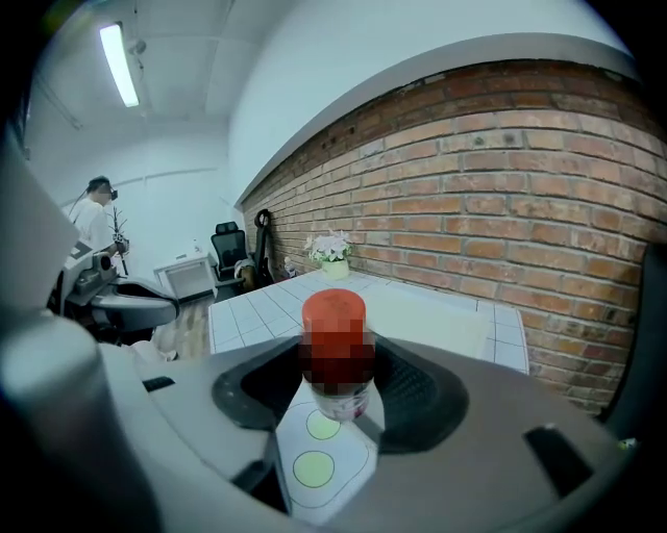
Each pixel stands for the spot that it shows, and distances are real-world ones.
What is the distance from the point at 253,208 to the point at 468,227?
82.63 inches

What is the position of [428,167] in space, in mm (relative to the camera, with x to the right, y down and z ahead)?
(277, -293, 395)

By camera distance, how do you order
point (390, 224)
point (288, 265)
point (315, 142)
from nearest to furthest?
point (390, 224)
point (315, 142)
point (288, 265)

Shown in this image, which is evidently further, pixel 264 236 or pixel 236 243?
pixel 236 243

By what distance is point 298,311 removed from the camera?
0.435m

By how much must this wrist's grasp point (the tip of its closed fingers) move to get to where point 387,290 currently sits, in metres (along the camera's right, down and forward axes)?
(0.120, 0.009, 0.239)

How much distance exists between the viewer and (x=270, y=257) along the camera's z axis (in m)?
1.673

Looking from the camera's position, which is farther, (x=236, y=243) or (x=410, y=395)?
(x=236, y=243)

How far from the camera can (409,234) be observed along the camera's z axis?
50.5 cm

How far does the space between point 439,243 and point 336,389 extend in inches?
19.53

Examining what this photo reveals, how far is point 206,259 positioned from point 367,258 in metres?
2.353

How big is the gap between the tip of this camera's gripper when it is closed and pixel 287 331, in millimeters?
293

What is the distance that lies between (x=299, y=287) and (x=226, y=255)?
2.103m

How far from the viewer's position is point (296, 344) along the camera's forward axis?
8.4 cm

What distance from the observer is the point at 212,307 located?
469 millimetres

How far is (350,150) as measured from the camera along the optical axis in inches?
22.96

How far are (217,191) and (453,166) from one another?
10.310 feet

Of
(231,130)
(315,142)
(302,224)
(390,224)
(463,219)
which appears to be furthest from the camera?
(231,130)

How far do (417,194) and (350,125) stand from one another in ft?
1.399

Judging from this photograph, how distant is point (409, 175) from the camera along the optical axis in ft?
1.468

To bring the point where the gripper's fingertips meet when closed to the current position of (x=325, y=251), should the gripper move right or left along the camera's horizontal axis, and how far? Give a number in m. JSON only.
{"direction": "left", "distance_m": 0.037}

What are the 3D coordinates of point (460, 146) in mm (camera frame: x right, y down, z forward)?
(339, -325, 309)

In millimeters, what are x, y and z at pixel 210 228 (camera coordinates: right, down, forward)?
(-2150, -596, 2214)

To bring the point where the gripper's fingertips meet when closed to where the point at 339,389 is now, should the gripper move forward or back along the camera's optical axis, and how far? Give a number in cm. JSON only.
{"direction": "back", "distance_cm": 2.7}

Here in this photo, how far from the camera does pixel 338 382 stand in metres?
0.078

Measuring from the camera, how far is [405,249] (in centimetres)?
52.7

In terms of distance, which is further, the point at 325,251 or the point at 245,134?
the point at 245,134
